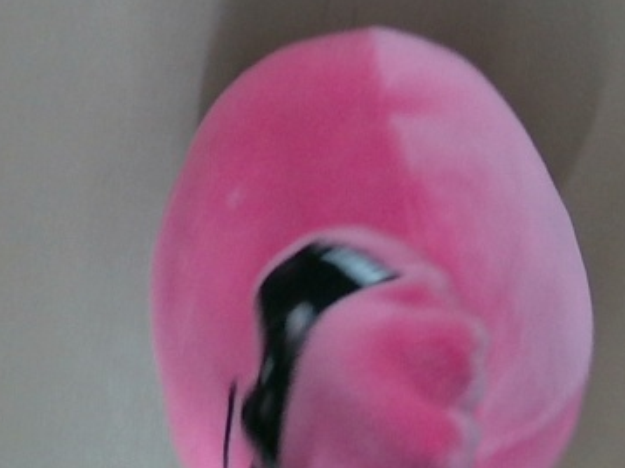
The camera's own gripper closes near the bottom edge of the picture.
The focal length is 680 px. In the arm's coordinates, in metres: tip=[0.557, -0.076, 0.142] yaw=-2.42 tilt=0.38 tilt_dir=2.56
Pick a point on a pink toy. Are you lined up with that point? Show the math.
Pink toy: at (364, 145)
Where the gripper would land: (325, 200)
Offset right in the picture ≈ 0.011 m
Offset up in the picture ≈ 0.060 m
Picture right, in the arm's axes = (cos(yaw), sin(yaw)) = (cos(-2.42), sin(-2.42)) = (-0.751, -0.661)
Picture up, in the arm's axes = (-sin(yaw), cos(yaw)) = (0.661, -0.751)
Move = offset right × picture right + offset up × picture up = 0.011 × (-0.751, -0.661) + 0.060 × (0.661, -0.751) = (0.031, -0.052) m
New position = tip + move = (0.557, -0.076) + (0.031, -0.052) = (0.588, -0.128) m
Distance to move = √(0.031² + (-0.052)²) = 0.061 m
Lined up (within 0.02 m)? 0.061 ≥ 0.02, so no
